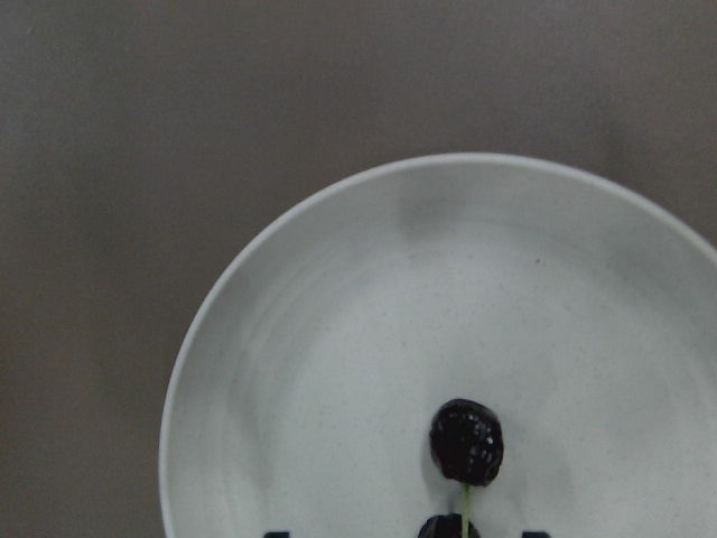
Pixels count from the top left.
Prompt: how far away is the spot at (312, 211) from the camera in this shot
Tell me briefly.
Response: Close to 16.8 centimetres.

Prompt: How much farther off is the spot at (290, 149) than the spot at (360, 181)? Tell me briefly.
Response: Looks like 3.7 centimetres.

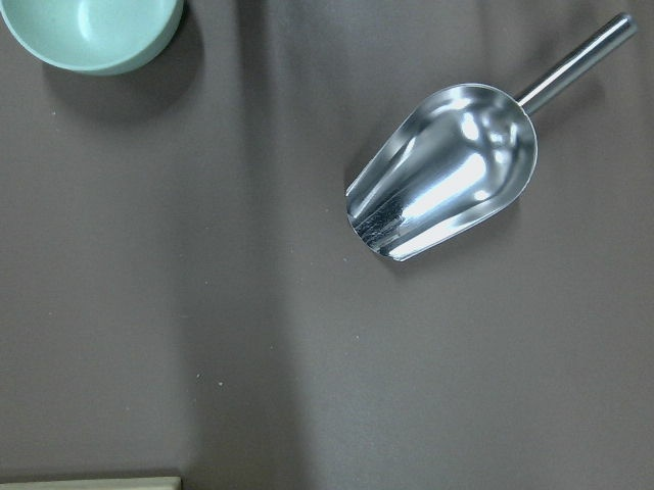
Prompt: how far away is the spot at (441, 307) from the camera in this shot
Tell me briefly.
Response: Close to 37.9 centimetres.

